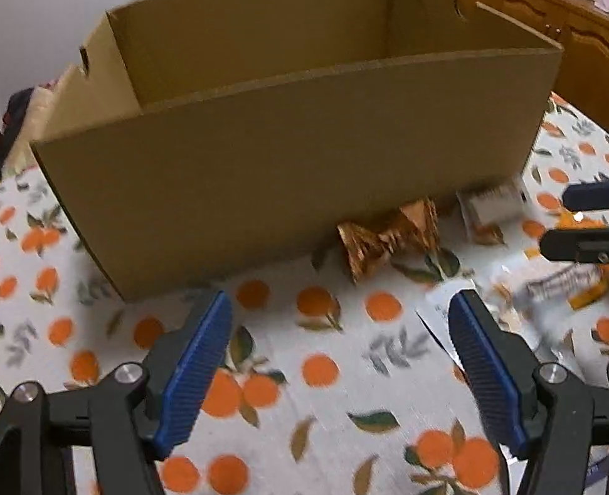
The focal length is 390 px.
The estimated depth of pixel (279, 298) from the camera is 0.225 metres.
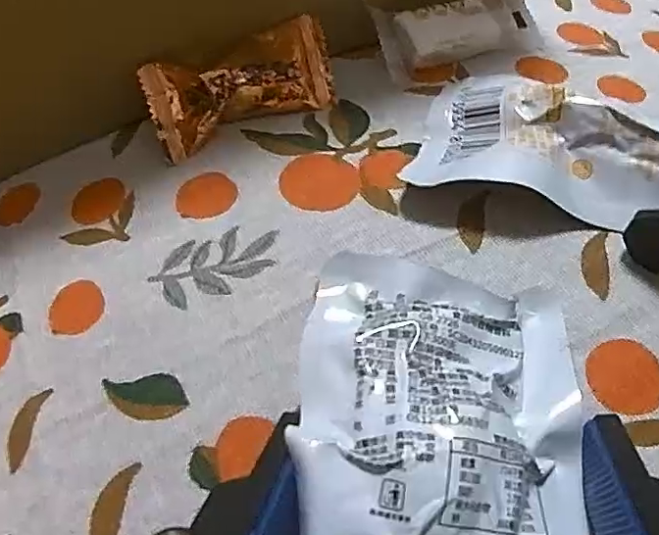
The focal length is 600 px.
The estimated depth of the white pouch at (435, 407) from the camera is 0.105 metres.
